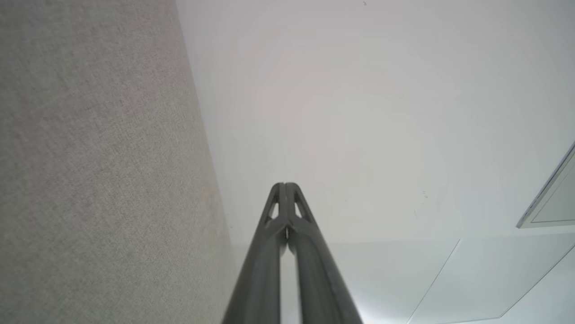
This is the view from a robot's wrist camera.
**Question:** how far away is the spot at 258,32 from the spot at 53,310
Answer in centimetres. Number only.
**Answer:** 50.8

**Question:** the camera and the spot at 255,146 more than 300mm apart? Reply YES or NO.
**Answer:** YES

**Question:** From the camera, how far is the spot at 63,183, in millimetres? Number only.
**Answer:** 138

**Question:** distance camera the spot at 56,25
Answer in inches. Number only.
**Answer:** 5.2

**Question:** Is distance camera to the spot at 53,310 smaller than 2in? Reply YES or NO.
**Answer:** NO

